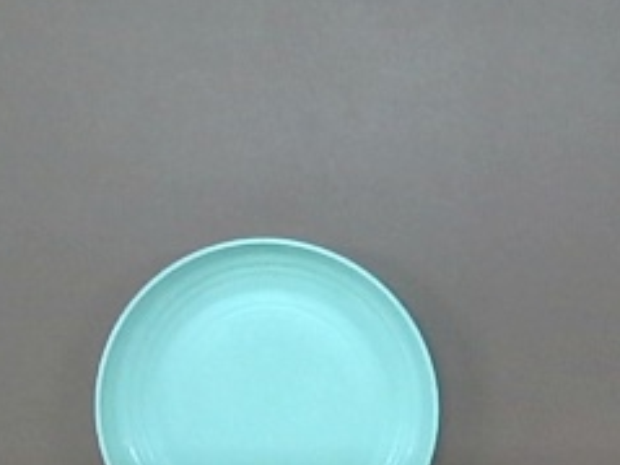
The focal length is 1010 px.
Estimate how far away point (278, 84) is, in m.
0.58
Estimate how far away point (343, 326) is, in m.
0.59
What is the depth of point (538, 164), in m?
0.58
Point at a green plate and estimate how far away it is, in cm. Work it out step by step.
Pixel: (265, 385)
Edge pixels: (97, 409), (437, 409)
Apparent size = 437 - 97 = 340 px
Real size ~ 19.5 cm
Distance = focal length * real size / apparent size = 1010 * 19.5 / 340 = 57.9 cm
